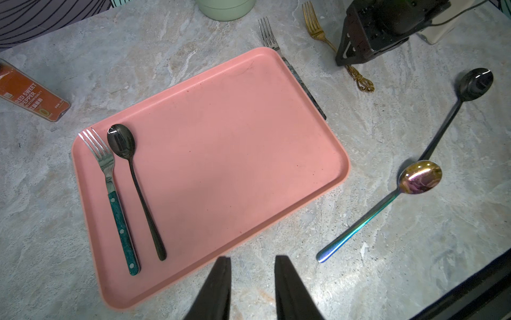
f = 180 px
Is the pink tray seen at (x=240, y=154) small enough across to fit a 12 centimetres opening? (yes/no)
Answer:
No.
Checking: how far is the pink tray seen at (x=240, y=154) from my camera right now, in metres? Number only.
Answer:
0.286
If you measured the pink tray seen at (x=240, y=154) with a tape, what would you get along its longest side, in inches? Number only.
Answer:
15.1
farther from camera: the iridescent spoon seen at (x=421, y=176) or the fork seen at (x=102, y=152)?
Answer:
fork
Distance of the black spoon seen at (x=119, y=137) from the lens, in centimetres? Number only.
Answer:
28.2
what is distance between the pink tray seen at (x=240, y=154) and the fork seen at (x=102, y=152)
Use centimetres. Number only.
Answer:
22.7
